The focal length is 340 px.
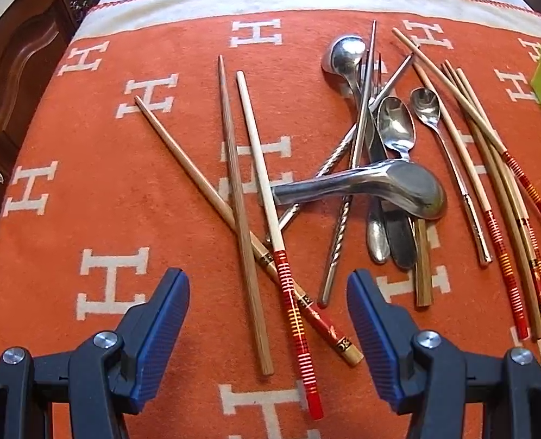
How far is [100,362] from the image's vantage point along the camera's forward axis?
2.78 inches

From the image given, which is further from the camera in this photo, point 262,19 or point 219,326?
point 262,19

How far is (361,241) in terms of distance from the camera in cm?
18.4

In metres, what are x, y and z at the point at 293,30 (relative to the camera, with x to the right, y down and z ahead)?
(0.020, -0.166, 0.262)

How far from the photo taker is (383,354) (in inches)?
3.12

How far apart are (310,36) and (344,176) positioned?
156 millimetres

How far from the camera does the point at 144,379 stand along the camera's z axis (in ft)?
0.246

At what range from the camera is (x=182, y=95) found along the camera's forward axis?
0.757ft

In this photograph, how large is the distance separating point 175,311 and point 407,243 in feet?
0.424

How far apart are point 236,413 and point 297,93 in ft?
0.685

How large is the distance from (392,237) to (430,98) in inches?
4.68

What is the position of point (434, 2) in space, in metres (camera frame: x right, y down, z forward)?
(0.195, -0.247, 0.296)

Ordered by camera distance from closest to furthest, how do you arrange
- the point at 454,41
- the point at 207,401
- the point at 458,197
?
the point at 207,401 < the point at 458,197 < the point at 454,41

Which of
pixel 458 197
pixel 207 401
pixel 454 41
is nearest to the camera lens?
pixel 207 401

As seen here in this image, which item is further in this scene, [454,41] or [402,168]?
[454,41]

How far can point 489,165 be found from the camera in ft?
0.650

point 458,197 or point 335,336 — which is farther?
point 458,197

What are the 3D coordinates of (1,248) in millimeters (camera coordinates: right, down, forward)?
(-189, 26, 180)

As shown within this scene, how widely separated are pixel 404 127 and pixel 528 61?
0.749ft

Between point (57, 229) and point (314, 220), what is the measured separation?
0.163 m

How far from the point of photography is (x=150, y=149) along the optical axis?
21.1cm

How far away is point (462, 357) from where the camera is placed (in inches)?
2.73

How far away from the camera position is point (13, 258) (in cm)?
17.8
